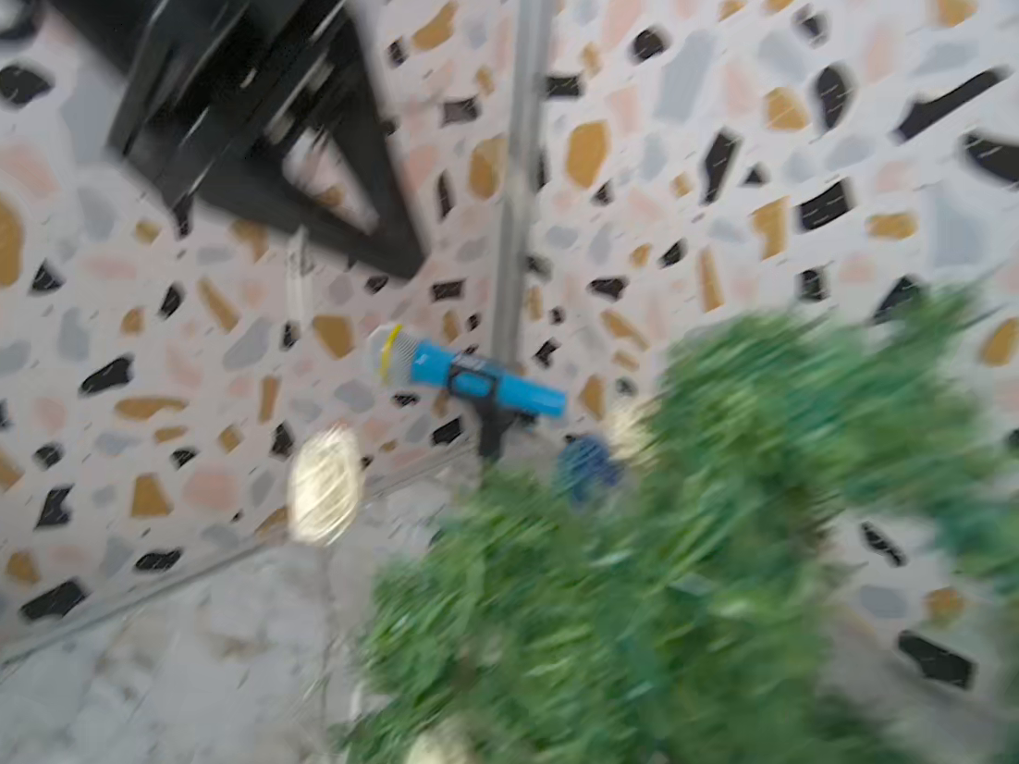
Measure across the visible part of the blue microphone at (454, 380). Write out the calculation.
Actual size ≈ 15.9 cm
Endpoints: (366, 344), (540, 416)
Size in the image = √((540 − 366)² + (416 − 344)²) = 188 px
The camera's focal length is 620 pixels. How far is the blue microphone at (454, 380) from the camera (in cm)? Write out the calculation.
Depth = focal length × actual size ÷ size in the image = 620 × 15.9 ÷ 188 = 52.4 cm
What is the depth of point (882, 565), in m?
0.56
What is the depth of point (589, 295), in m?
0.73
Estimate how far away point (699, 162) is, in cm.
58.2
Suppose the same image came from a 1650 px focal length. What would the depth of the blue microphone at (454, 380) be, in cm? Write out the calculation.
Depth = focal length × actual size ÷ size in the image = 1650 × 15.9 ÷ 188 = 139.5 cm
